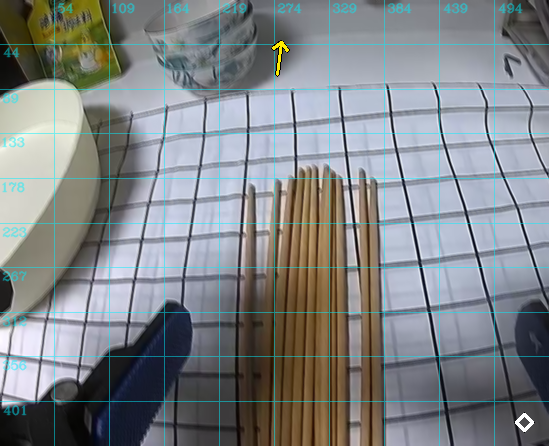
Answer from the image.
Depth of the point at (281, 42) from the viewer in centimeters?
48.9 centimeters
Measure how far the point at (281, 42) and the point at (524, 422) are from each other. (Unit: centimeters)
49.2 centimeters
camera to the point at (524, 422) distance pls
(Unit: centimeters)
20.9 centimeters
